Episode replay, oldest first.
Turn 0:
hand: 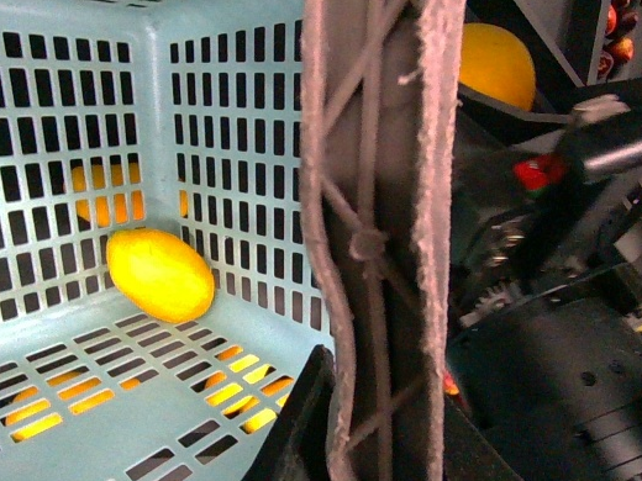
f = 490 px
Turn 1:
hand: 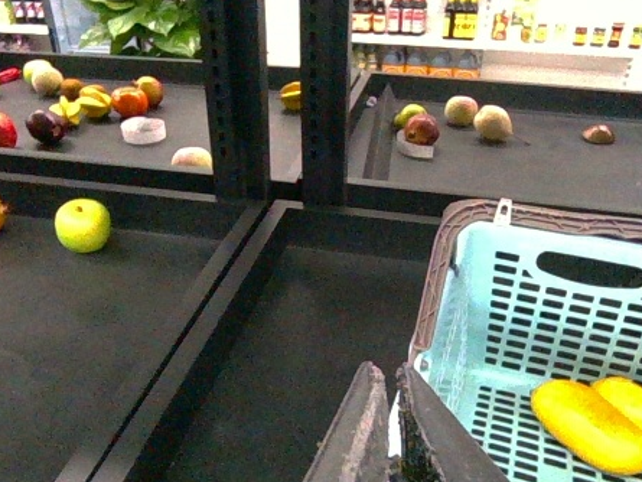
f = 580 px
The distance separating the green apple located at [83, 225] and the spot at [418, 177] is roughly 0.652 metres.
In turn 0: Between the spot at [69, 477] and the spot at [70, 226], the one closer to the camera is the spot at [69, 477].
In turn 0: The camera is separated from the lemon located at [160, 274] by 0.314 metres.
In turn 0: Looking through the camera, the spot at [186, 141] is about 0.320 metres away.
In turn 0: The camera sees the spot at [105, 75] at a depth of 0.301 metres.
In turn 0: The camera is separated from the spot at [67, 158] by 0.297 metres.
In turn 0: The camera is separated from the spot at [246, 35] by 0.263 metres.
